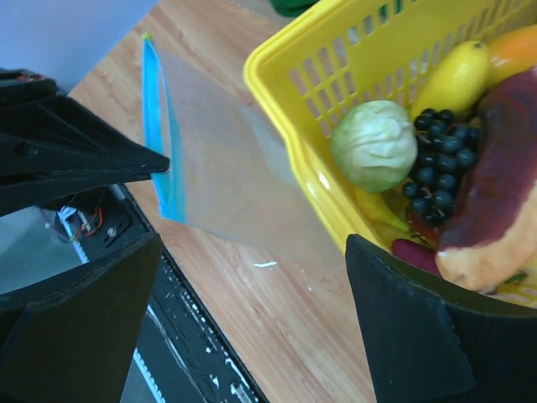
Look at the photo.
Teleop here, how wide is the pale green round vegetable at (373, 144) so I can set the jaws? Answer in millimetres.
Approximately 83 millimetres.

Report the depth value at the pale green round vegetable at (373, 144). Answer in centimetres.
Approximately 32.3 centimetres.

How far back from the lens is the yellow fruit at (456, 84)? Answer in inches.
Approximately 13.8 inches.

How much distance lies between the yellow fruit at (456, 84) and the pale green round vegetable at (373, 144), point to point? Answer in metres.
Approximately 0.126 metres.

